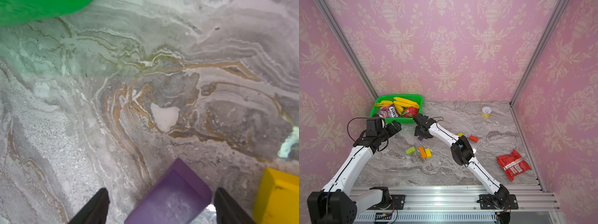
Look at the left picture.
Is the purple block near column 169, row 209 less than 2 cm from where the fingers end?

yes

